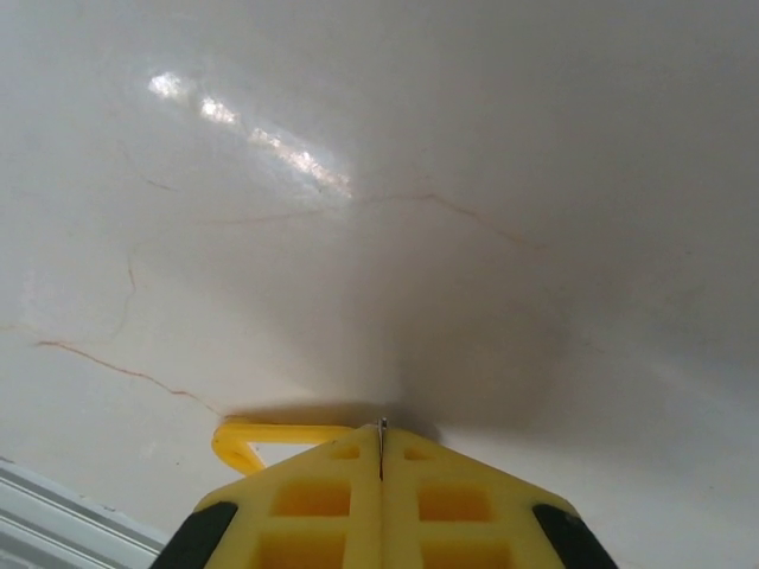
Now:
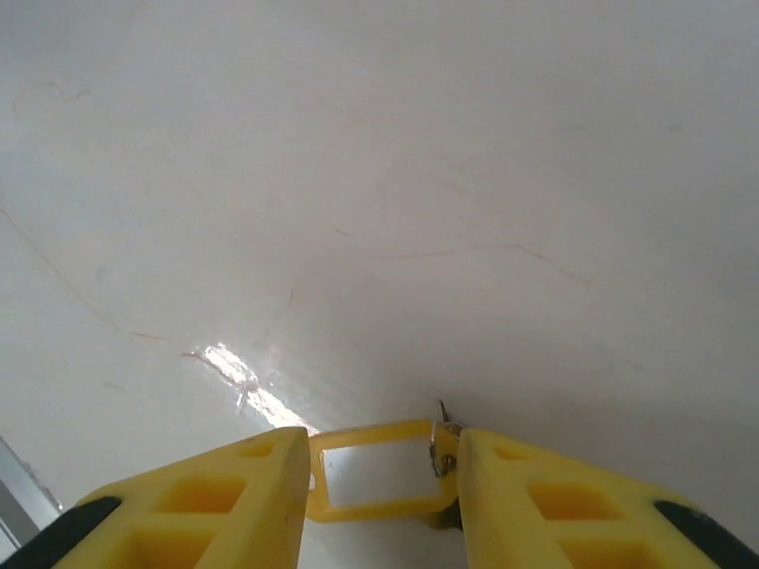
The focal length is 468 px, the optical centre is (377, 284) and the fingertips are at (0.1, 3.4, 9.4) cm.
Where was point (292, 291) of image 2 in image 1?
[129, 267]
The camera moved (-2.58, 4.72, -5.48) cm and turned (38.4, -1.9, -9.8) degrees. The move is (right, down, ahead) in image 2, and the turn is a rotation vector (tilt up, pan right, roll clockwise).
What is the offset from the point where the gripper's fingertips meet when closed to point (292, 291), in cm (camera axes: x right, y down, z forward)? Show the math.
Match in image 1: (129, 267)
Lens distortion: small
Without the rotation = (129, 267) rotated by (-38.4, 1.9, 9.8) degrees = (80, 567)
Shift in y = 567 − 291 = 276 px
Pixels from centre = 567 − 284 = 283 px
Depth = (focal length × move down − pixels from centre × move ahead) / shift = (468 × 4.72 − 283 × (-5.48)) / 276 = (2208.96 − (-1550.84)) / 276 = 3759.8 / 276 = 13.6 cm
Right of the camera = (x − centre x) × depth / focal length = (292 − 377) × 13.6 / 468 = -2.5 cm
Down from the camera = (y − centre y) × depth / focal length = (291 − 284) × 13.6 / 468 = 0.2 cm
Offset = (right, down, depth) − fingertips = (-2.5, 0.2, 13.6) − (0.1, 3.4, 9.4) = (-2.6, -3.2, 4.2) cm
Between the fingers? no
